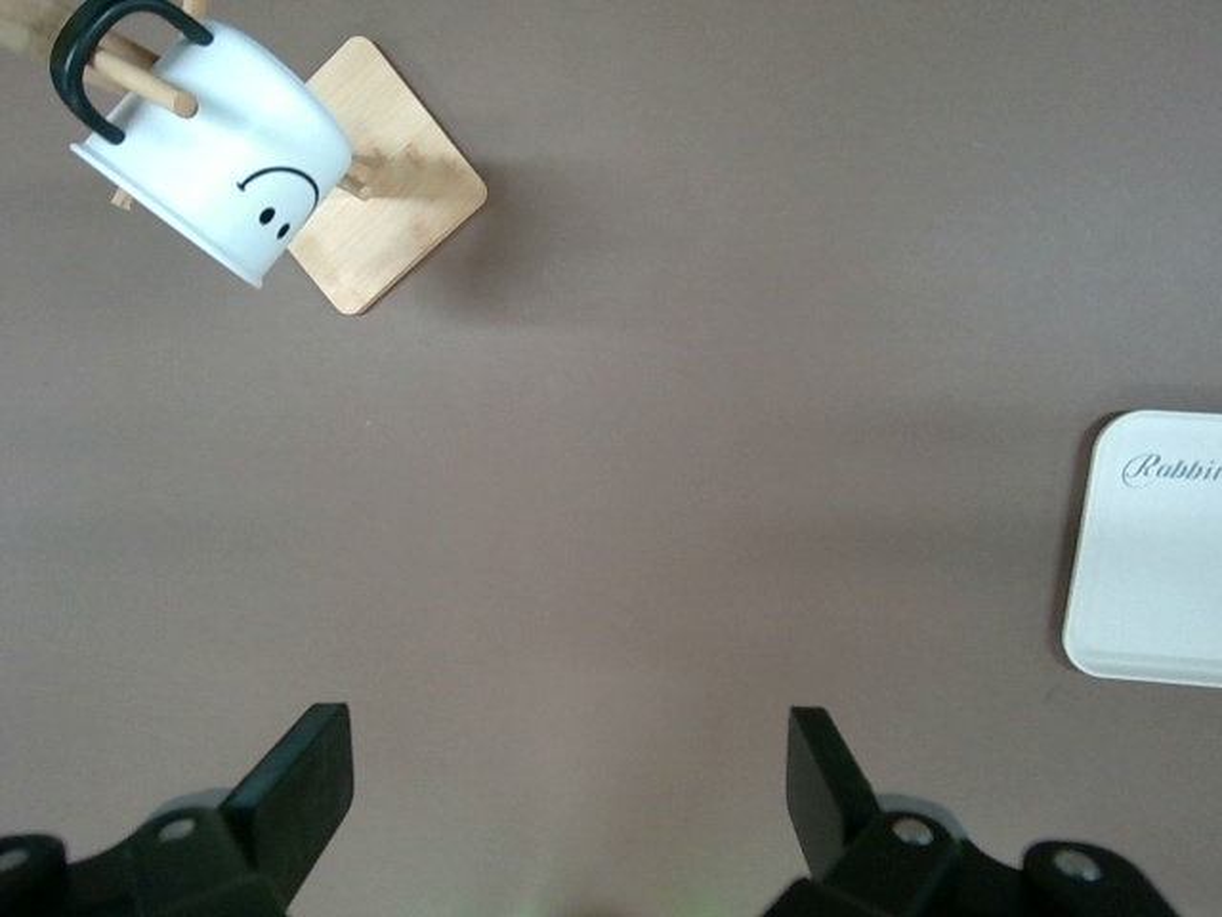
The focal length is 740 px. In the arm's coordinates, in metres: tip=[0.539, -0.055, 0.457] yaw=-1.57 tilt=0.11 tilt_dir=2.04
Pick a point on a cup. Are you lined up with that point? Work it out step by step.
Cup: pixel (239, 172)
Where the gripper would land: (659, 464)
Gap right in the image ≈ -0.172 m
Gap up in the image ≈ 0.170 m
Image right, in the arm's axes = (cos(yaw), sin(yaw)) = (cos(-1.57), sin(-1.57)) = (0.001, -1.000)
Image up, in the arm's axes = (-sin(yaw), cos(yaw)) = (1.000, 0.001)
Move = gap right · image right + gap up · image up = -0.172 · (0.001, -1.000) + 0.170 · (1.000, 0.001) = (0.170, 0.172) m
New position = tip + move = (0.539, -0.055) + (0.170, 0.172) = (0.709, 0.117) m
Distance to move = √(0.170² + 0.172²) = 0.242 m
Lined up (within 0.02 m)? 0.242 ≥ 0.02, so no
